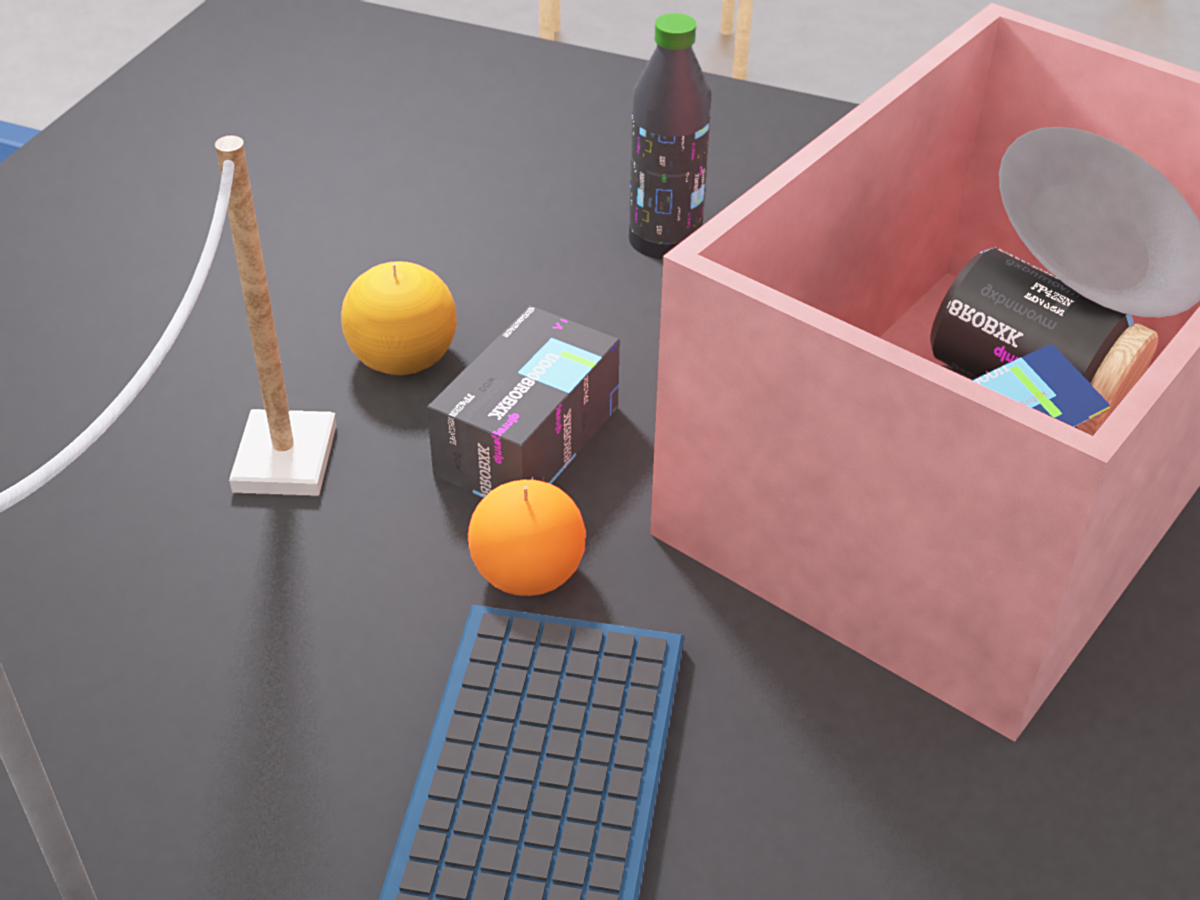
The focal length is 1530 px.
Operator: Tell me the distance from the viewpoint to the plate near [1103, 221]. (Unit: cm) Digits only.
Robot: 95.2
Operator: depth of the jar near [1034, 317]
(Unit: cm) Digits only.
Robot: 88.9
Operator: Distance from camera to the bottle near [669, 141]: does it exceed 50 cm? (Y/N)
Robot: Y
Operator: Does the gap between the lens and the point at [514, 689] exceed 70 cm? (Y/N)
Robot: Y
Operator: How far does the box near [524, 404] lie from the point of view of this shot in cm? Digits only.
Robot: 98.4
